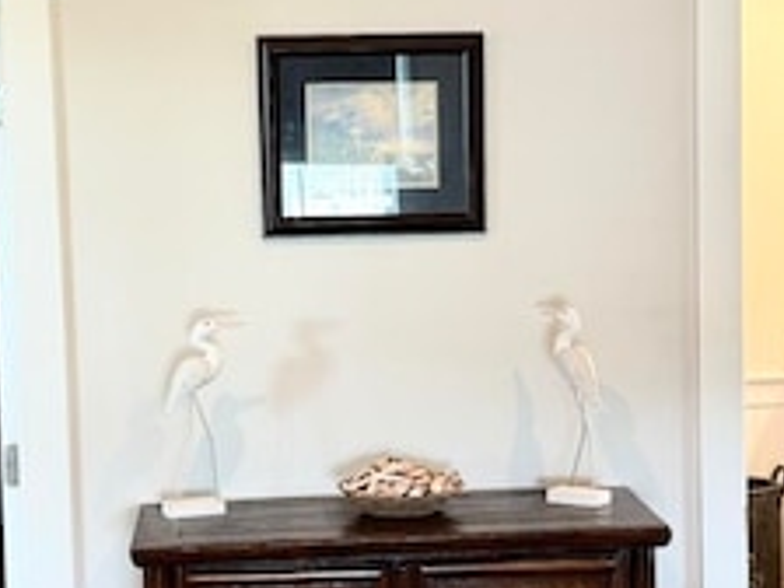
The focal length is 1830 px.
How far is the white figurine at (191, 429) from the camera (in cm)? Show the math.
Endpoints: (197, 313), (193, 519)
Real size ≈ 38.7 cm
Apparent size = sqrt((197 - 193)^2 + (519 - 313)^2) = 206 px
Depth = focal length * real size / apparent size = 1830 * 38.7 / 206 = 343.8 cm
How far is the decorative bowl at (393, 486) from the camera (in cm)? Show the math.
Endpoints: (338, 485), (463, 485)
Real size ≈ 22.9 cm
Apparent size = 463 - 338 = 125 px
Depth = focal length * real size / apparent size = 1830 * 22.9 / 125 = 335.3 cm
